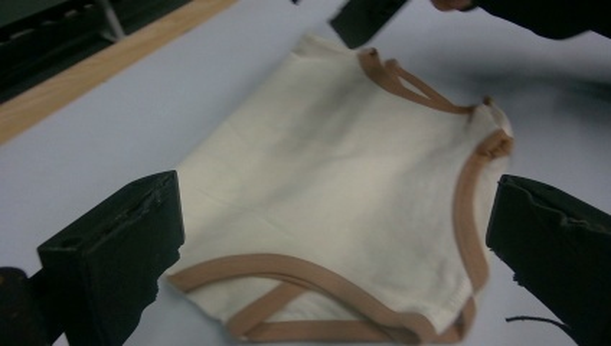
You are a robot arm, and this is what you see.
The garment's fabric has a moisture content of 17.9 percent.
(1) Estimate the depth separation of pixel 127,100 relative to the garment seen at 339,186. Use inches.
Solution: Roughly 2.8 inches.
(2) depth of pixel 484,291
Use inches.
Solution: It's 7.2 inches away.
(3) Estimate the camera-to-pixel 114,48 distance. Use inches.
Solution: It's 16.3 inches away.
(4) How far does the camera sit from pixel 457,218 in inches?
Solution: Pixel 457,218 sits about 8.3 inches away.
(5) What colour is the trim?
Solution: Brown
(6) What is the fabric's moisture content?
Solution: The fabric's moisture content is 17.9 percent.
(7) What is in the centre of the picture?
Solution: A sleeveless garment
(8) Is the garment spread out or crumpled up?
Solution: Spread out
